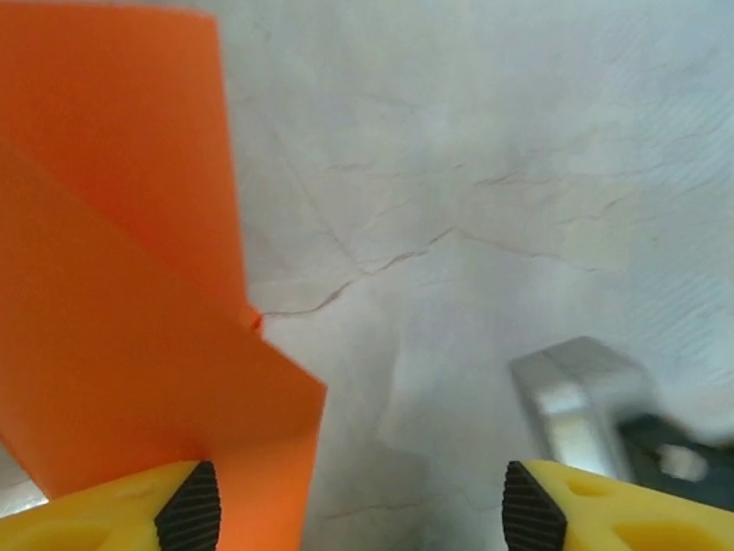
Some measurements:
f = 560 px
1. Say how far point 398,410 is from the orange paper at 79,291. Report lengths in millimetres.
97 mm
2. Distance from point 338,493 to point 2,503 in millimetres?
79 mm
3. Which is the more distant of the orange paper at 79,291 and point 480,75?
point 480,75
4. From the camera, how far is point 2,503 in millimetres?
95 mm
